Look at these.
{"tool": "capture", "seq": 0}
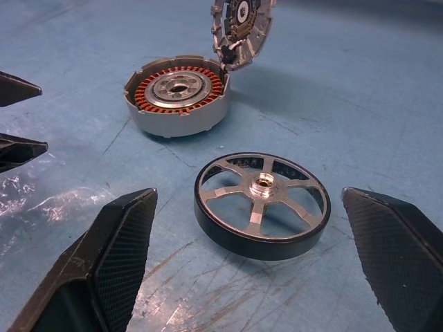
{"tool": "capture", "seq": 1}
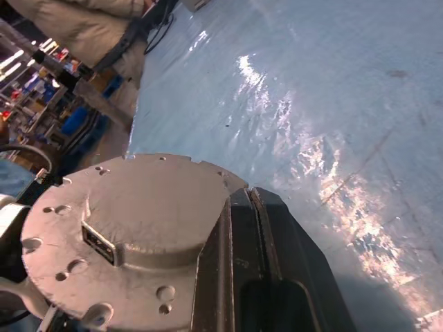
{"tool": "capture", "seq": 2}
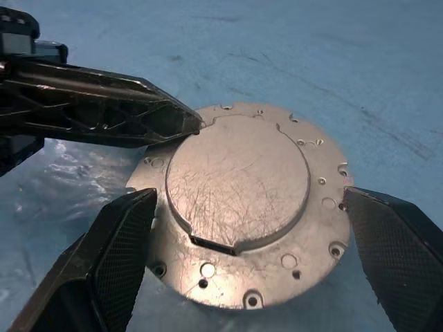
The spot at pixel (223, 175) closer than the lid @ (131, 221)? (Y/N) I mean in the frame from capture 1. N
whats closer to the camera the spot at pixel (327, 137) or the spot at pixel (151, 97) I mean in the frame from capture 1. The spot at pixel (327, 137)
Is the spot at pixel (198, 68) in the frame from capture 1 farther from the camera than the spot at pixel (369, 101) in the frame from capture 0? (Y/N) Y
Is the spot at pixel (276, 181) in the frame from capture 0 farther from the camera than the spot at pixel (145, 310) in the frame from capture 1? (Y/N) Y
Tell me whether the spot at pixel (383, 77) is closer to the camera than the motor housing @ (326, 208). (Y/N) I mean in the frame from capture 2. N
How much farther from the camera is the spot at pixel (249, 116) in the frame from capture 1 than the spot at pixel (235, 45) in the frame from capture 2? 4.7 centimetres
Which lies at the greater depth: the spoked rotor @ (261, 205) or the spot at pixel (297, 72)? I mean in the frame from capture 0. The spot at pixel (297, 72)
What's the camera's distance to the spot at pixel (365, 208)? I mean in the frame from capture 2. 8.4 centimetres
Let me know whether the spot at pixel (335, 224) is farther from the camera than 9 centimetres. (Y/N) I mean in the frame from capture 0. Y
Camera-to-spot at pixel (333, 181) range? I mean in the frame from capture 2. 10.0 centimetres
